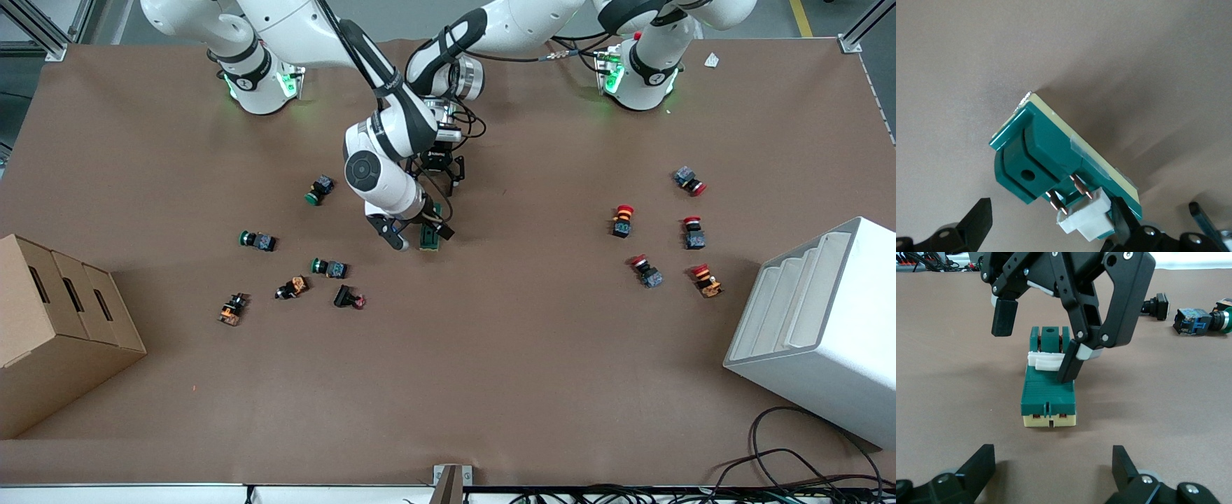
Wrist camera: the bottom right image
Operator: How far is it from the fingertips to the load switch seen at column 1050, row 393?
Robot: 52 millimetres
